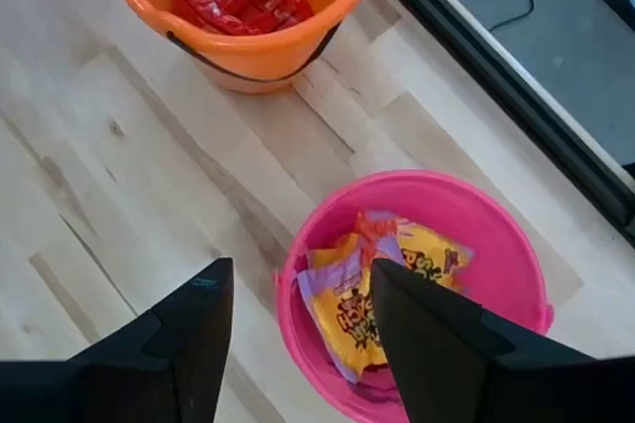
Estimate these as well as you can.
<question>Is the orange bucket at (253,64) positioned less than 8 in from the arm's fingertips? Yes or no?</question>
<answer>yes</answer>
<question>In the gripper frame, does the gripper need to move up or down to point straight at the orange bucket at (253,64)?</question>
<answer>up</answer>
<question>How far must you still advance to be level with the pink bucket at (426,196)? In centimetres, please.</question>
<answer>14.0 cm</answer>
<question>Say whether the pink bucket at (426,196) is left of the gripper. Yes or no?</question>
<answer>no</answer>
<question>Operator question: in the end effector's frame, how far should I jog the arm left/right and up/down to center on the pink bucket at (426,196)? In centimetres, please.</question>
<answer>right by 8.3 cm; down by 2.3 cm</answer>
